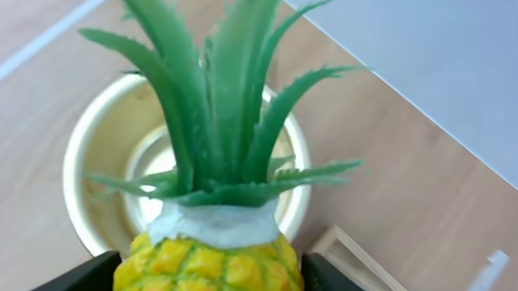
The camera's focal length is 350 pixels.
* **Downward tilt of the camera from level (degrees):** 70
